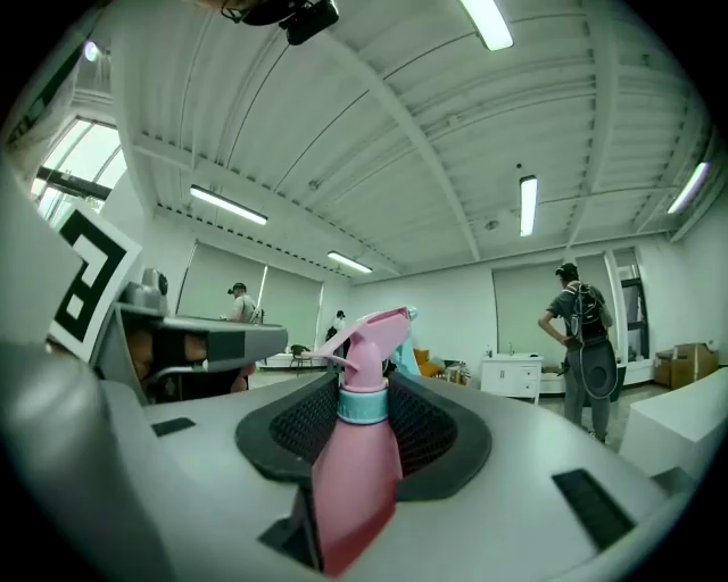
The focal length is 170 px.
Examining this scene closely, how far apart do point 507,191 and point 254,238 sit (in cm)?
460.9

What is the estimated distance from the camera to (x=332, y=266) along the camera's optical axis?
15.728 ft

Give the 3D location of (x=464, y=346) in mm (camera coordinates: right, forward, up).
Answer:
(2125, 3224, -1187)

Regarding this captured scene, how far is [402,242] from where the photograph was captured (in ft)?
10.667

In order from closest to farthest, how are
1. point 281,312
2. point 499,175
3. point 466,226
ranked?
point 499,175, point 466,226, point 281,312

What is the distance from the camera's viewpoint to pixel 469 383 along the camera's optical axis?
2.915 metres

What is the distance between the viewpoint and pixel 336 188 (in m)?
2.019

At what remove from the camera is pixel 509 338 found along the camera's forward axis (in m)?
2.748

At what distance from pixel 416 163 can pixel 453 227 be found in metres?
1.368

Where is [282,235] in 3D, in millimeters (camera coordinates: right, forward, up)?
(-1668, 3264, 1115)

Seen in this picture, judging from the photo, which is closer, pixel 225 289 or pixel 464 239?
pixel 464 239

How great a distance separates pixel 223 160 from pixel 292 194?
102.6 cm

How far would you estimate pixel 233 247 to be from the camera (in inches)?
126.41

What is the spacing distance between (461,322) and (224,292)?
17.050ft

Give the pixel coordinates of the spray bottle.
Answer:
(355, 455)

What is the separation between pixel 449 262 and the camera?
11.670ft

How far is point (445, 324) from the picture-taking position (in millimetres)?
3575

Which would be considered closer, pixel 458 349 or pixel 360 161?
pixel 360 161
